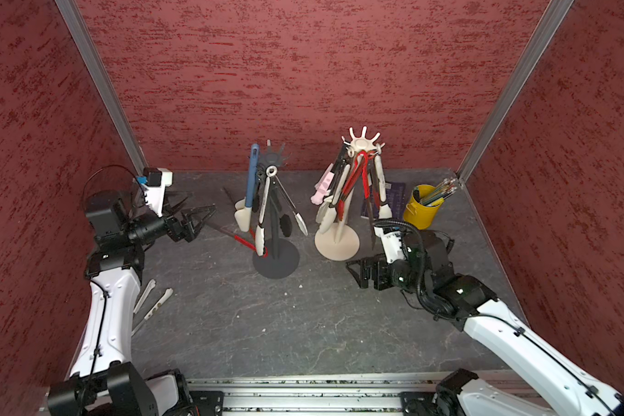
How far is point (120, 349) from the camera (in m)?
0.436
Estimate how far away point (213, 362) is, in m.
0.822
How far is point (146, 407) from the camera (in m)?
0.430
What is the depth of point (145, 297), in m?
0.916
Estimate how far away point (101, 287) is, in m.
0.514
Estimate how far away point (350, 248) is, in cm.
103.3
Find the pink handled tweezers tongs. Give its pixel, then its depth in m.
(322, 188), 0.800 m
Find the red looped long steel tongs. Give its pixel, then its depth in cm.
(368, 156), 72.2 cm
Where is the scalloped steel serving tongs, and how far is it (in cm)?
(327, 211), 82.2 cm
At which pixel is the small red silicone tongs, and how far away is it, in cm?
(364, 155), 70.5 cm
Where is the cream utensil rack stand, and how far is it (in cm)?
(337, 242), 103.8 cm
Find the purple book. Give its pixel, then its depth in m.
(396, 194), 1.160 m
